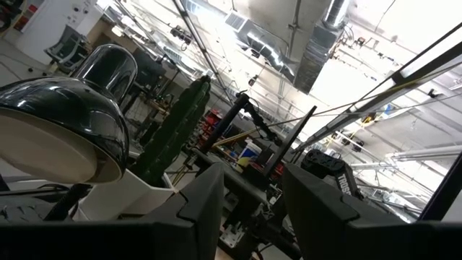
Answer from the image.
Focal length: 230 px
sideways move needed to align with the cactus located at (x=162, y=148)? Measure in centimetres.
Left 14.6 centimetres
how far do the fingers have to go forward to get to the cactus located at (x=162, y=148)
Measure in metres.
Around 0.312 metres
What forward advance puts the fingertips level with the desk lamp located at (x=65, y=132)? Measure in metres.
Around 0.073 metres
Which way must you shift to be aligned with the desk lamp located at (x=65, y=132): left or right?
Left
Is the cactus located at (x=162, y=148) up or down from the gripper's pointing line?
Down
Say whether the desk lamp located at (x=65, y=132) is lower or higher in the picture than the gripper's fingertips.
Higher
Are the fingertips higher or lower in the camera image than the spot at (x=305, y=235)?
Higher
